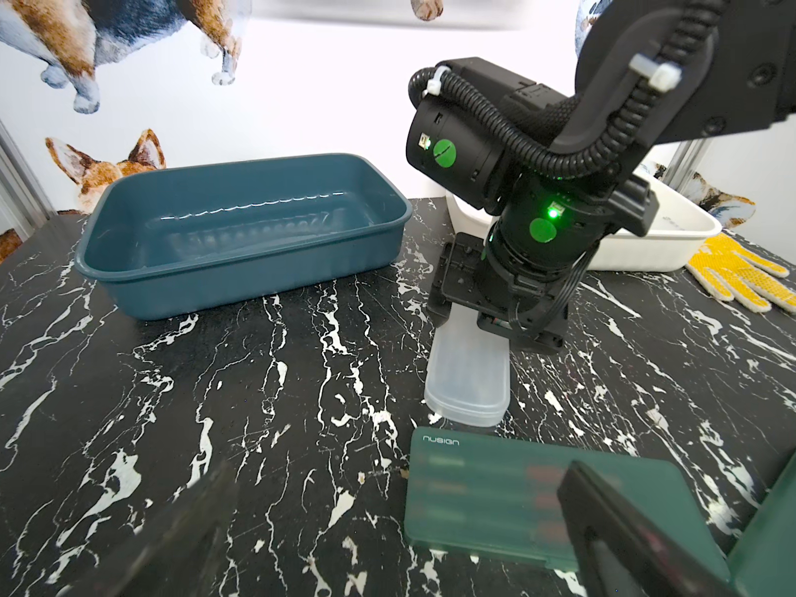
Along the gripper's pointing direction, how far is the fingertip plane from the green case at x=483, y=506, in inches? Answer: ~3 inches
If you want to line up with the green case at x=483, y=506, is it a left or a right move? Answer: right
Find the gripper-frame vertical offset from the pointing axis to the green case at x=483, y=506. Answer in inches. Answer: 5 inches down
